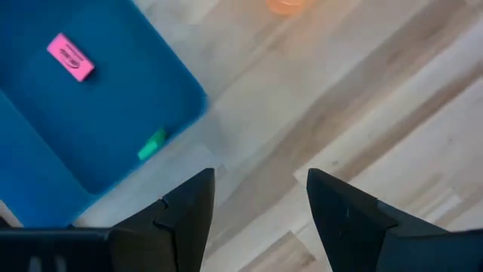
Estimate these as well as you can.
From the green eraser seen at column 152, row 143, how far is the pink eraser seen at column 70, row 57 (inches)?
Approximately 5.0 inches.
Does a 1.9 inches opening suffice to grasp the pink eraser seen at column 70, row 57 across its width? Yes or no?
Yes
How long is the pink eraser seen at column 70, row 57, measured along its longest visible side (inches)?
Probably 2.0 inches.
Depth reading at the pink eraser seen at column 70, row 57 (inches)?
9.4 inches, roughly.
